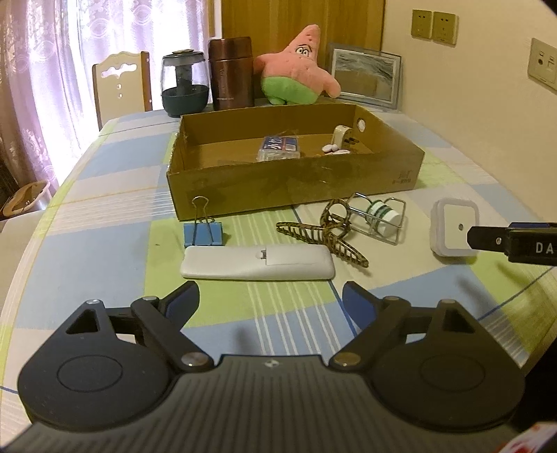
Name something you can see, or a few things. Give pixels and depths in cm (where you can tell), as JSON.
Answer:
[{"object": "white-green roll", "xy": [382, 217], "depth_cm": 26.8}, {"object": "pink star plush", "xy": [295, 69], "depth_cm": 55.5}, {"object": "dark glass jar", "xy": [184, 84]}, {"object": "brown flask", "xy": [230, 73], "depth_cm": 54.8}, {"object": "blue packet", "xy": [280, 148], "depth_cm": 35.1}, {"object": "white remote", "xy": [258, 262], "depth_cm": 23.9}]

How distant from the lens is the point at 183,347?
6.4cm

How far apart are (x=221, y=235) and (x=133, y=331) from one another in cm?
18.7

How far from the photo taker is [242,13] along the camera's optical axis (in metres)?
0.53

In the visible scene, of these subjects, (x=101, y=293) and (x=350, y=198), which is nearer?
(x=101, y=293)

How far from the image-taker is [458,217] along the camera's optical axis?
0.24 metres

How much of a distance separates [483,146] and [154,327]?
2.146ft

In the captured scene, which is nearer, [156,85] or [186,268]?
[186,268]

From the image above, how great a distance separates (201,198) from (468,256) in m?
0.33

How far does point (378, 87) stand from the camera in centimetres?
64.2

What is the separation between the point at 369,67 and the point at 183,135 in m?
0.58

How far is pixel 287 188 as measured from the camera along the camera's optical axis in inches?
11.89

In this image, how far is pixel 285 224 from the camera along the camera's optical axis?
0.28 metres

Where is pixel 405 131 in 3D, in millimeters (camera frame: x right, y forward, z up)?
(329, 549, 221)

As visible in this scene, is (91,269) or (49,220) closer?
(91,269)

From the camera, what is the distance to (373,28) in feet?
2.02

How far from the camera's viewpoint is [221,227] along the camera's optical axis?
27.2 cm

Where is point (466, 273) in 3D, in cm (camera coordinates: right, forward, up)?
(22.4, 23.2, -6.0)
